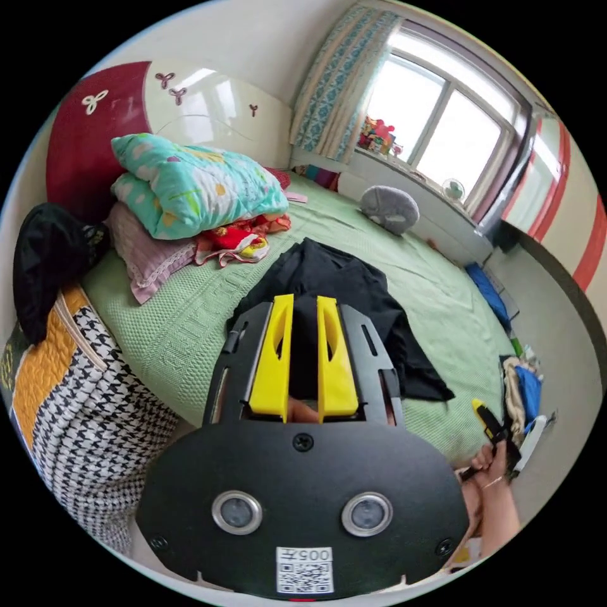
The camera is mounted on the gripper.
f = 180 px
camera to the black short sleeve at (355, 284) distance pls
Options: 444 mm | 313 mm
444 mm
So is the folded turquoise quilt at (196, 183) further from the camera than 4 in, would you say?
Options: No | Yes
Yes
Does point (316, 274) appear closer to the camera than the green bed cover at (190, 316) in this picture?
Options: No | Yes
No
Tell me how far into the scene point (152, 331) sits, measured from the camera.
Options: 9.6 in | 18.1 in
9.6 in
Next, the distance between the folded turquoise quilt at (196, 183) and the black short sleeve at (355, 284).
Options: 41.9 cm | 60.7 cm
41.9 cm
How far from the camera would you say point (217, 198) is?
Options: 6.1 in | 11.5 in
11.5 in
